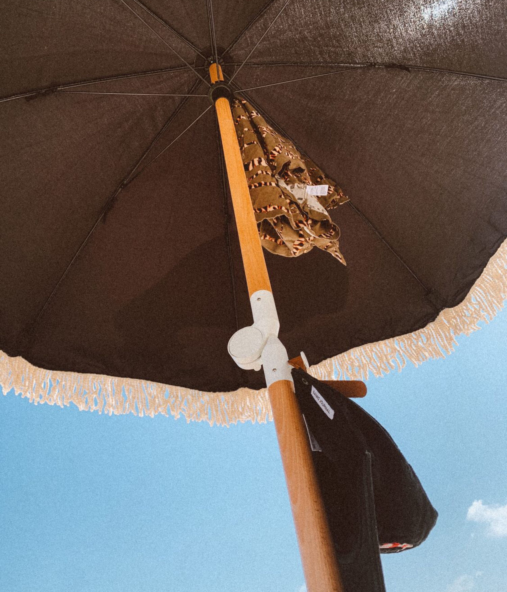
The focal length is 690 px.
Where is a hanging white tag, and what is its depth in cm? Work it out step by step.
Location: (312, 439)
Endpoints: (303, 415), (317, 452)
Span in the image = √((317 − 303)² + (452 − 415)²) = 40 px
Physical span ≈ 5.2 cm
Depth = focal length × physical span ÷ span in the image = 690 × 5.2 ÷ 40 = 89.7 cm
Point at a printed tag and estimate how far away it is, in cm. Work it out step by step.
Location: (322, 402)
Endpoints: (312, 385), (332, 417)
Span in the image = √((332 − 312)² + (417 − 385)²) = 38 px
Physical span ≈ 5.0 cm
Depth = focal length × physical span ÷ span in the image = 690 × 5.0 ÷ 38 = 90.8 cm
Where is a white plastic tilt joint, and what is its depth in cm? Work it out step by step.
Location: (261, 341)
Endpoints: (257, 291), (268, 386)
Span in the image = √((268 − 257)² + (386 − 291)²) = 96 px
Physical span ≈ 13.7 cm
Depth = focal length × physical span ÷ span in the image = 690 × 13.7 ÷ 96 = 98.5 cm
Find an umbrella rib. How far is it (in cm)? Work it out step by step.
Location: (115, 195)
Endpoints: (29, 330), (198, 83)
Span in the image = √((198 − 29)² + (330 − 83)²) = 299 px
Physical span ≈ 72.3 cm
Depth = focal length × physical span ÷ span in the image = 690 × 72.3 ÷ 299 = 166.8 cm
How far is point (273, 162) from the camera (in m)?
1.505
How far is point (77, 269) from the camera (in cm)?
165.6
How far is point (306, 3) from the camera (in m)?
1.590
